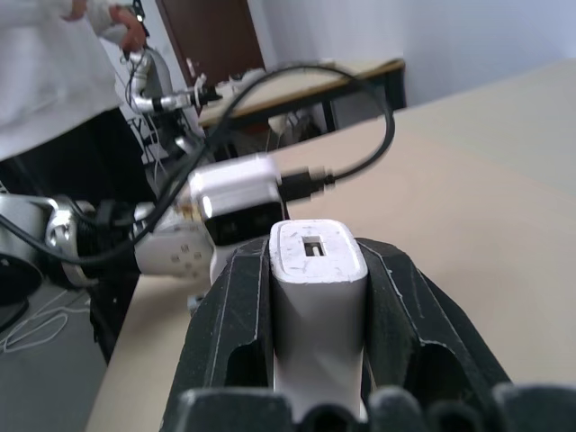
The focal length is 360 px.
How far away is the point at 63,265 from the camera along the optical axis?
0.857 ft

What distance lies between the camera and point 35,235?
0.852 ft

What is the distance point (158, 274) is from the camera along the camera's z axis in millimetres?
291

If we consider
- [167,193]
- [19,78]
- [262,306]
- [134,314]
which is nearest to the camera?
[262,306]

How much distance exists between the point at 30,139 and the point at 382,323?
0.928 meters

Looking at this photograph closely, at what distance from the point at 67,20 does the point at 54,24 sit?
3.0 cm

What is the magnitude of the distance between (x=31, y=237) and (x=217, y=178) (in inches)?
6.18

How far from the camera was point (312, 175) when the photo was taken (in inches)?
8.16

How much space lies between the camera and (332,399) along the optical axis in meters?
0.087

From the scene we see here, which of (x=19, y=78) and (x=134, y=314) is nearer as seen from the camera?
(x=134, y=314)

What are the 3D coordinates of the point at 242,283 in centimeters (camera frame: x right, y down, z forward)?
(-0.8, 1.3, 7.0)

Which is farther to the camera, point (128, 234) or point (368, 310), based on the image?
point (128, 234)

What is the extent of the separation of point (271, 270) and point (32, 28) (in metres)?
0.943

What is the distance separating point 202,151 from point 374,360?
162mm

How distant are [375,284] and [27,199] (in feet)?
0.971

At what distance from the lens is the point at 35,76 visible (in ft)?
2.482

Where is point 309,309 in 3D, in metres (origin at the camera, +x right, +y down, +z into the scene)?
(0.005, 0.020, 0.075)

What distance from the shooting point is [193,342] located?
0.059 m

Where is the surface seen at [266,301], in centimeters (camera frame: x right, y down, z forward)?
(-0.3, 1.6, 6.7)

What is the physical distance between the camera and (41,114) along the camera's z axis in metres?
0.779

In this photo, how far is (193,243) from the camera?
277mm

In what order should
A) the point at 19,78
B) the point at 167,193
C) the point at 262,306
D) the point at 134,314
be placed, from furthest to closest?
1. the point at 19,78
2. the point at 134,314
3. the point at 167,193
4. the point at 262,306

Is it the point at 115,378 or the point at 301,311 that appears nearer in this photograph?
the point at 301,311
